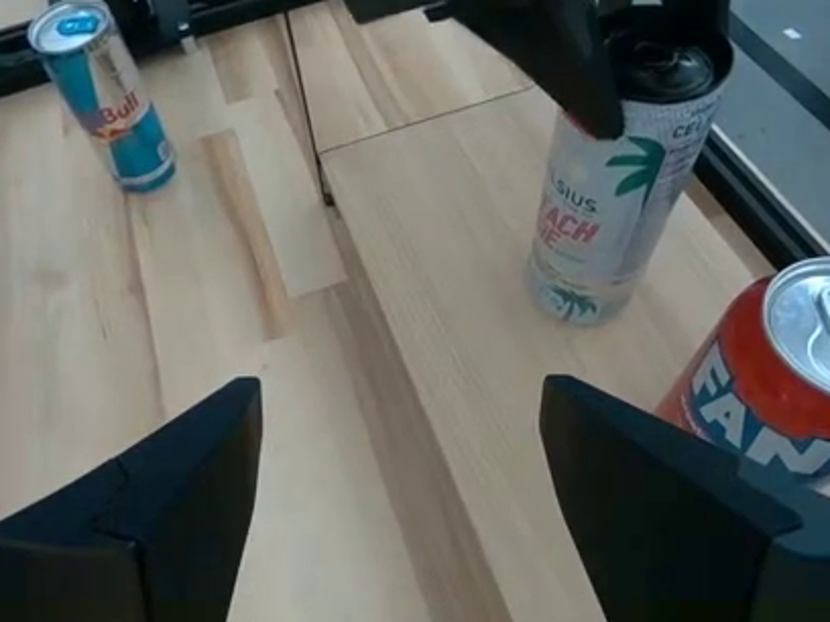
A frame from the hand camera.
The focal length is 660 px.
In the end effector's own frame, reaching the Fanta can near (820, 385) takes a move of 0.13m right, 0.04m down and 0.08m forward.
